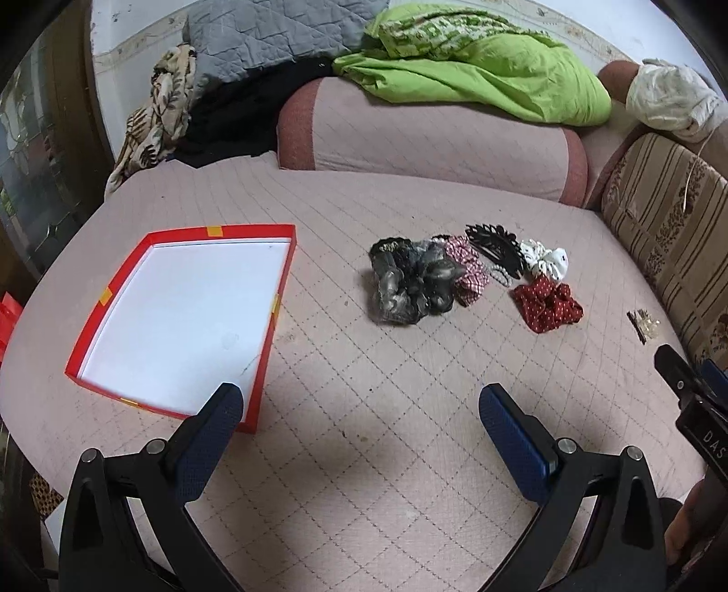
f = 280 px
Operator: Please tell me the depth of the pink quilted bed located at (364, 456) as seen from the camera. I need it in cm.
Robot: 20.7
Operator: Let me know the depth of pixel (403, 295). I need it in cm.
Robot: 28.4
